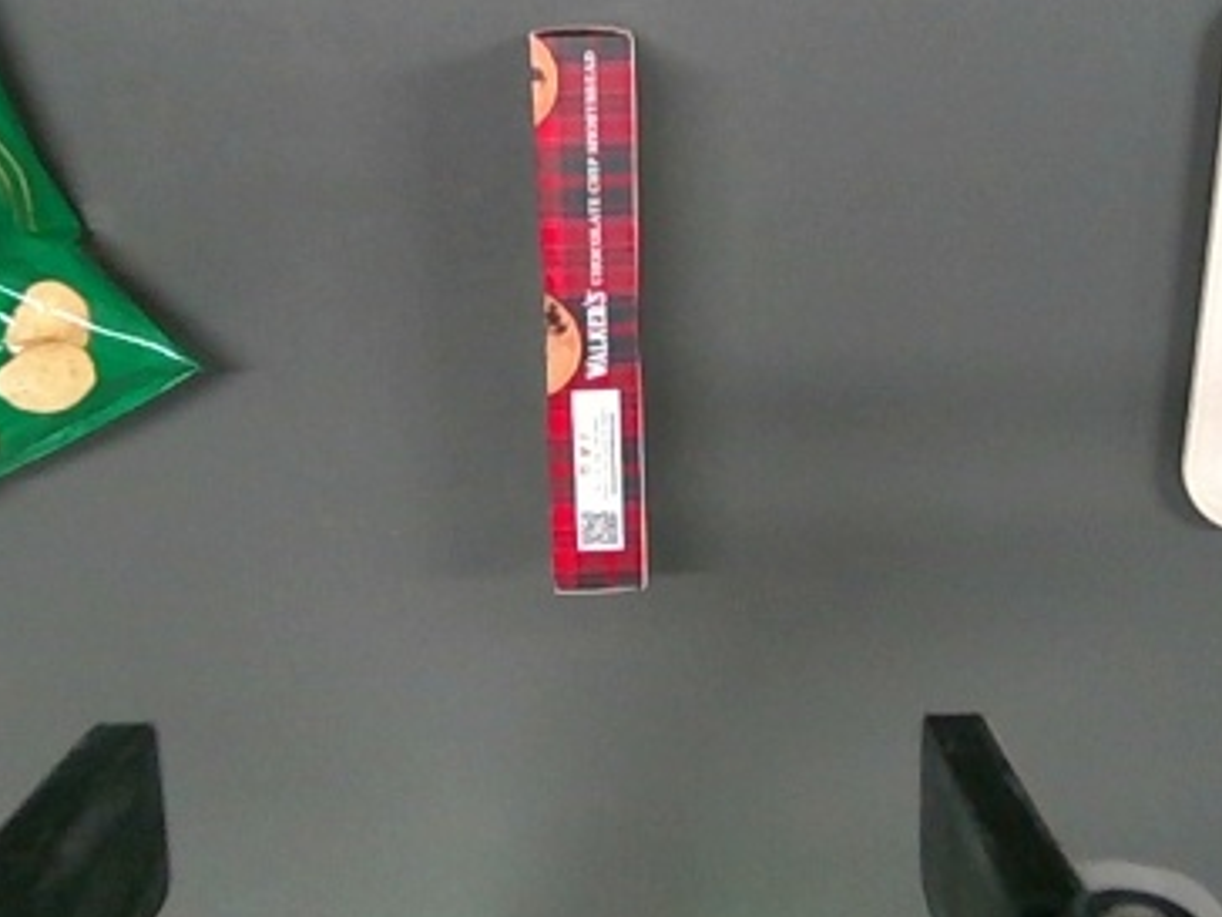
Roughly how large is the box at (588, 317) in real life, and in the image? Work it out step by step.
Actual size: about 22.5 cm
Edges: (582, 28), (595, 588)
Size in pixels = sqrt((595 - 582)^2 + (588 - 28)^2) = 560 px
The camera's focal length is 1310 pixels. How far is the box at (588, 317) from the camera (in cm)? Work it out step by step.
Depth = focal length * actual size / size in pixels = 1310 * 22.5 / 560 = 52.6 cm
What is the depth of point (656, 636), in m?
0.628
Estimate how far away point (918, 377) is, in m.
0.601
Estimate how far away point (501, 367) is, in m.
0.598
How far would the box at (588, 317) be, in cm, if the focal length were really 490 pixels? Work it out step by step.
Depth = focal length * actual size / size in pixels = 490 * 22.5 / 560 = 19.7 cm
